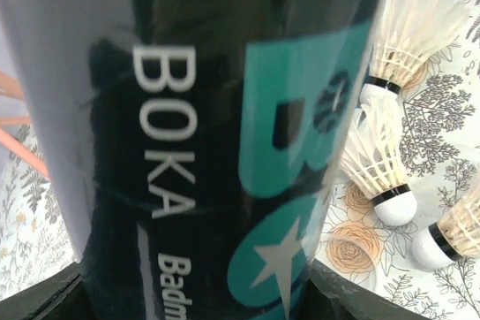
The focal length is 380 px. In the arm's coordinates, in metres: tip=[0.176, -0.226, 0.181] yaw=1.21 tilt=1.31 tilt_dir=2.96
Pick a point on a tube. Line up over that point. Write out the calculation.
Tube: at (191, 87)
Going straight down, the gripper lands at: (333, 306)
Error right in the image ≈ 0.055 m, ignoring height (the point only appears left of the landing spot because of the viewpoint)
Error up in the image ≈ -0.002 m
Image right, in the arm's axes = (cos(yaw), sin(yaw)) = (cos(1.21), sin(1.21)) = (0.353, 0.936)
Image up, in the arm's axes = (-sin(yaw), cos(yaw)) = (-0.936, 0.353)
Move = error right × image right + error up × image up = 0.055 × (0.353, 0.936) + (-0.002) × (-0.936, 0.353) = (0.021, 0.051) m
Target = tip + move = (0.176, -0.226) + (0.021, 0.051) = (0.197, -0.175) m
Distance to move = √(0.021² + 0.051²) = 0.055 m
Lined up already (within 0.02 m)? 0.055 ≥ 0.02, so no
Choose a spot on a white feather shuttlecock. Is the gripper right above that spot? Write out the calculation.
White feather shuttlecock: at (373, 169)
Going straight down, the gripper lands at: (333, 306)
Error right in the image ≈ 0.049 m
Error up in the image ≈ 0.083 m
Image right, in the arm's axes = (cos(yaw), sin(yaw)) = (cos(1.21), sin(1.21)) = (0.353, 0.936)
Image up, in the arm's axes = (-sin(yaw), cos(yaw)) = (-0.936, 0.353)
Move = error right × image right + error up × image up = 0.049 × (0.353, 0.936) + 0.083 × (-0.936, 0.353) = (-0.060, 0.075) m
Target = tip + move = (0.176, -0.226) + (-0.060, 0.075) = (0.116, -0.151) m
Distance to move = √((-0.060)² + 0.075²) = 0.096 m
Lined up (within 0.02 m)? 0.096 ≥ 0.02, so no
